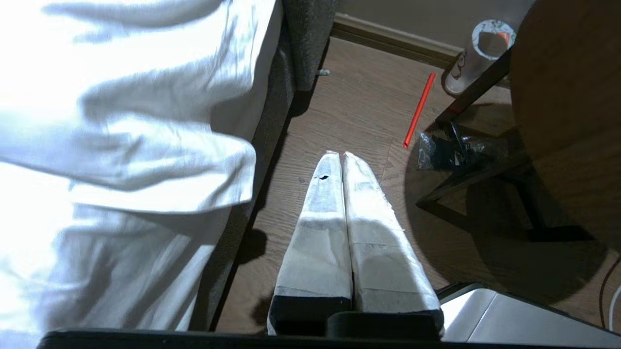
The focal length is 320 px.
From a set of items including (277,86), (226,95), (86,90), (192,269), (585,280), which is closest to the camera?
(86,90)

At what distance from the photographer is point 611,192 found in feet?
0.905

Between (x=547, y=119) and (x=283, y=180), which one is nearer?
(x=547, y=119)

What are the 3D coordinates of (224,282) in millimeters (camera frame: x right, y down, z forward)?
(-160, 196, 600)

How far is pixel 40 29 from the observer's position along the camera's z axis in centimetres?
17.0

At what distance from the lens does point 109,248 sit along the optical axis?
0.771ft

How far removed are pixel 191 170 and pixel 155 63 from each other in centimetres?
7.8

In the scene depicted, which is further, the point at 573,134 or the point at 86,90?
the point at 573,134

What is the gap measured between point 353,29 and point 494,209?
0.610 metres

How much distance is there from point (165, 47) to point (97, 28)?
39 mm

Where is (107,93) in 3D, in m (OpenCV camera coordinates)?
(-0.118, -0.051, 0.184)

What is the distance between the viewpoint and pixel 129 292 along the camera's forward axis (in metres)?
0.277

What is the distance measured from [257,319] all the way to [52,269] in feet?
1.892

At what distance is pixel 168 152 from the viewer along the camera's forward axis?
0.219 meters

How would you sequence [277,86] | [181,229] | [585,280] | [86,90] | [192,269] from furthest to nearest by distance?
[585,280]
[277,86]
[192,269]
[181,229]
[86,90]

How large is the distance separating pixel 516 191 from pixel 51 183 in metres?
0.921

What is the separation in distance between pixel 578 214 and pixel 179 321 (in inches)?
18.62

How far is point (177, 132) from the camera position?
22.5 cm

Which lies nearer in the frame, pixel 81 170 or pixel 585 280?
pixel 81 170

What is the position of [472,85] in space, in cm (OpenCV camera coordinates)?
(34.2, -19.7, 65.1)

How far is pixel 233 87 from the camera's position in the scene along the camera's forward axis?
10.59 inches

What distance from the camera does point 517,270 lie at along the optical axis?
0.747 m

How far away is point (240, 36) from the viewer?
0.271 metres
